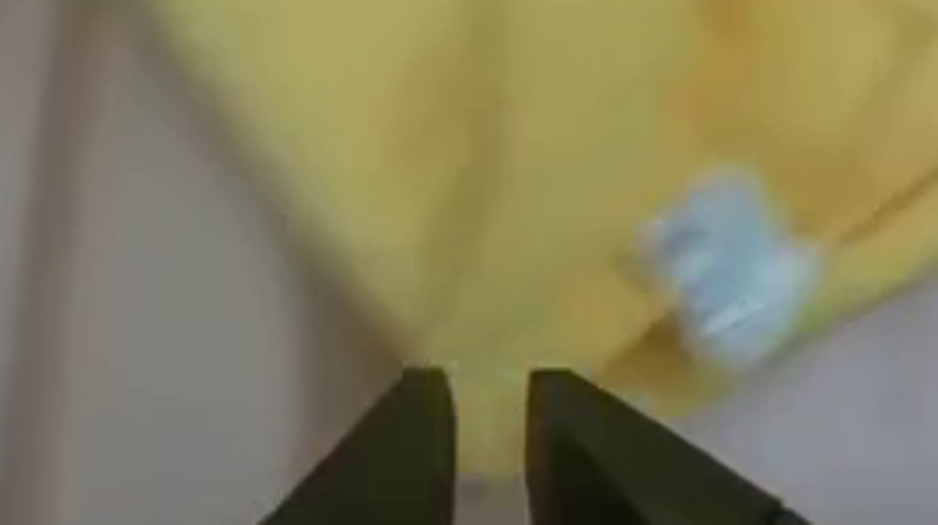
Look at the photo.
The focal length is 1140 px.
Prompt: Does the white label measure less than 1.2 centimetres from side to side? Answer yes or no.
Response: no

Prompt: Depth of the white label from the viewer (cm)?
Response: 15.6 centimetres

